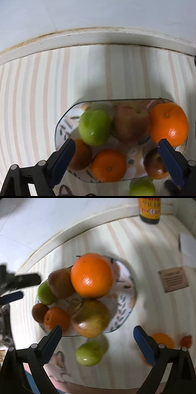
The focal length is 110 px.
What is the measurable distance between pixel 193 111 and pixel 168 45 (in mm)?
189

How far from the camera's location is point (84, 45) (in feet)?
0.802

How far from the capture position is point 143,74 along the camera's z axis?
9.08 inches

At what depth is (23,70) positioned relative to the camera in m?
0.240

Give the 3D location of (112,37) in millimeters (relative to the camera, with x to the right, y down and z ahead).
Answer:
(26, -135, 222)

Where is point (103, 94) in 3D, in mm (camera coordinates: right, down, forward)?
(11, -7, 225)

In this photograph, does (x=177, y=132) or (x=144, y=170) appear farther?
(x=144, y=170)

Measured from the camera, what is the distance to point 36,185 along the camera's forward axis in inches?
1.77

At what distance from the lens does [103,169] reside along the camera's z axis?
0.490 ft

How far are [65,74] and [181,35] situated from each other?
291 mm

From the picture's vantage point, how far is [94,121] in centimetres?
16.0

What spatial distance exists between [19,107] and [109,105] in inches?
8.42

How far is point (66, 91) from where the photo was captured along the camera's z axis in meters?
0.227

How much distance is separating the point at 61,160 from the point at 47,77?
0.659 feet

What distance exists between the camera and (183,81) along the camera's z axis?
0.746ft

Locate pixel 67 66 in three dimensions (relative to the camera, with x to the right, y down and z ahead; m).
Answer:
(-0.070, -0.070, 0.237)

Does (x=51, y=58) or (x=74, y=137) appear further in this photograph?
(x=51, y=58)

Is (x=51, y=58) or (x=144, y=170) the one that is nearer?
(x=144, y=170)

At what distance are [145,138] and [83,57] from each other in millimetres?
217

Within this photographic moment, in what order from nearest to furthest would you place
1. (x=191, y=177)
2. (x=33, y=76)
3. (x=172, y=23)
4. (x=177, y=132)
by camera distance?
1. (x=191, y=177)
2. (x=177, y=132)
3. (x=172, y=23)
4. (x=33, y=76)

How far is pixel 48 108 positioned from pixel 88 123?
11.3 centimetres

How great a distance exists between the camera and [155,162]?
14.5cm

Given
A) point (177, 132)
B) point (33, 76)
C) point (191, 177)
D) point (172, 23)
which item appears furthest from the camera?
point (33, 76)
